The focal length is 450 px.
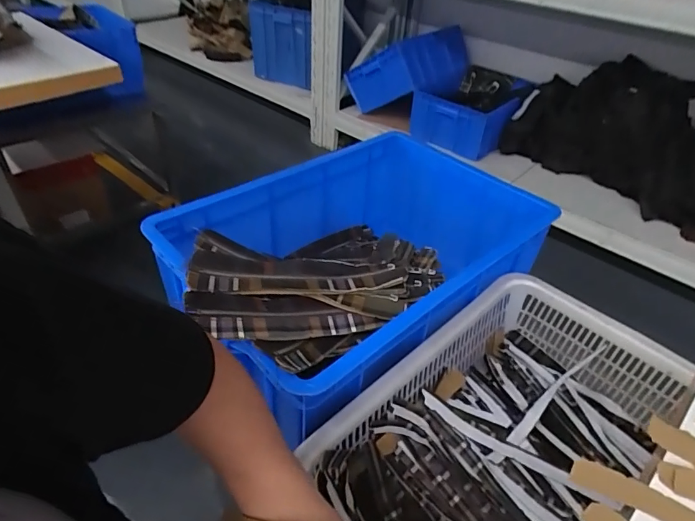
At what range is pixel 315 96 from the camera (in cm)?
217.2

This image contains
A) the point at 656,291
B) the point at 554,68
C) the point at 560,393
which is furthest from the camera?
the point at 554,68

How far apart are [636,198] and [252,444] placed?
1.81m

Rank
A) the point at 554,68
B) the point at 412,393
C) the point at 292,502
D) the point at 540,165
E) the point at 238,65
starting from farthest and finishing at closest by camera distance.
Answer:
the point at 238,65 → the point at 554,68 → the point at 540,165 → the point at 412,393 → the point at 292,502

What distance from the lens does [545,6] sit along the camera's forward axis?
1550 millimetres

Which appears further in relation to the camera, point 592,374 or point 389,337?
point 592,374

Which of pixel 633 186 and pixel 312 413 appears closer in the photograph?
pixel 312 413

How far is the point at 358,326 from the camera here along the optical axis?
0.52 metres

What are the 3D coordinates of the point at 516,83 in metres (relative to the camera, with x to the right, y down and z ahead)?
(0.781, -0.820, 2.083)

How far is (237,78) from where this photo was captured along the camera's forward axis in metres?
2.37

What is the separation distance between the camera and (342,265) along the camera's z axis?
1.837 ft

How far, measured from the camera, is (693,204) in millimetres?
1522

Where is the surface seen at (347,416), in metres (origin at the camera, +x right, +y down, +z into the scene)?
(0.000, 0.161, 0.464)

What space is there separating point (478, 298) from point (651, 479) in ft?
1.03

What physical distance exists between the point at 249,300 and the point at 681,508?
1.300 feet

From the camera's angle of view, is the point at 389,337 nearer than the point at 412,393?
Yes

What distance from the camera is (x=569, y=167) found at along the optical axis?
5.918ft

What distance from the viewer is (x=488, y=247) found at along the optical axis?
0.78 m

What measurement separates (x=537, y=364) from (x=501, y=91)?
1794mm

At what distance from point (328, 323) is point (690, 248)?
1.61 meters

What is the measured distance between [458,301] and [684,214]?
55.63 inches

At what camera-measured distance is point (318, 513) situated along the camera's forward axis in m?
0.29

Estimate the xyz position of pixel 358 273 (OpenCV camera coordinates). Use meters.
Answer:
(0.013, 0.016, 0.554)
